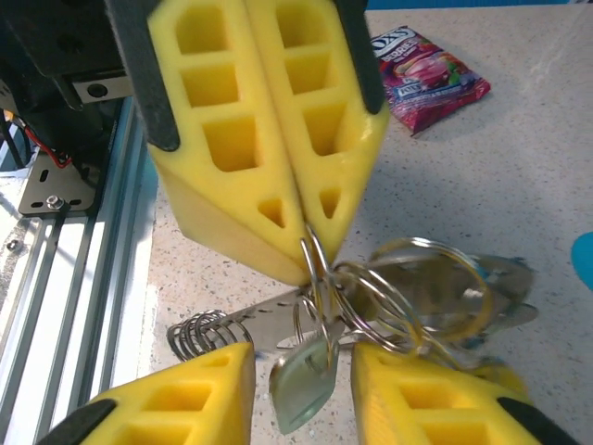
Q: distance from camera to point (x=144, y=328)? Report lengths in centimeters.
A: It's 29.0cm away.
Q: From this vantage point, how far off is point (x=220, y=390)? Report lengths in centimeters.
A: Somewhere near 6.7cm.
Q: How far off is point (x=557, y=302) from whoever took this picture? Report lengths in centimeters.
A: About 31.1cm from the camera.
Q: Depth estimate for point (x=72, y=42), please. Report lengths in centimeters.
A: About 9.4cm from the camera.
Q: Camera distance of point (x=182, y=147)? Report lengths in centimeters.
A: Depth: 6.8cm.
